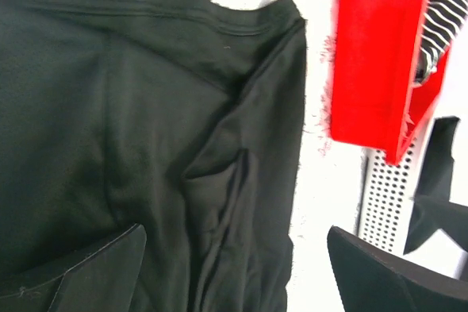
Input: For a person standing where the camera is and facing the same way, which hand, left or right, is nearer to the black-and-white striped cloth @ (446, 15)?
Options: right | left
Output: right
Input: Is it true that the part of the black fabric @ (150, 114) is anywhere but the left half of the image?
Options: yes | no
Output: no
